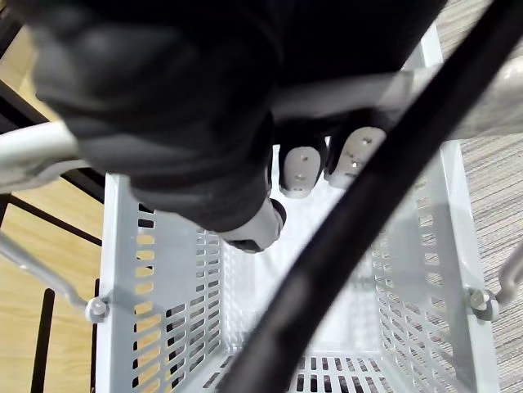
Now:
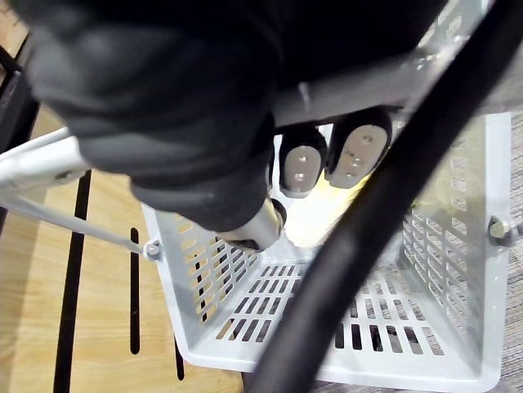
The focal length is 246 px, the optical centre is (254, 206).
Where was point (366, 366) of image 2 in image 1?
out of view
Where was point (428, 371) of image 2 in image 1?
out of view
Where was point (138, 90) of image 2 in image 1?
on the gripper
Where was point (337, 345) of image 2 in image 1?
out of view
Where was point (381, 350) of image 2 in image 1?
out of view
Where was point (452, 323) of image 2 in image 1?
out of view
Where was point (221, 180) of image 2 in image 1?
on the gripper
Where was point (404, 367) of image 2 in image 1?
out of view
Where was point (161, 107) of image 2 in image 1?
on the gripper
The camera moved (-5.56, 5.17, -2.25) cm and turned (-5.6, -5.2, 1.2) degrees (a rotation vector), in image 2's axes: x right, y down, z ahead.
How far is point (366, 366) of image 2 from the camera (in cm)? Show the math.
Match in image 1: out of view, so can't triangulate
Estimated depth ~ 23.1 cm
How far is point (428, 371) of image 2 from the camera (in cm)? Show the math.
Match in image 1: out of view, so can't triangulate
Estimated depth ~ 21.4 cm
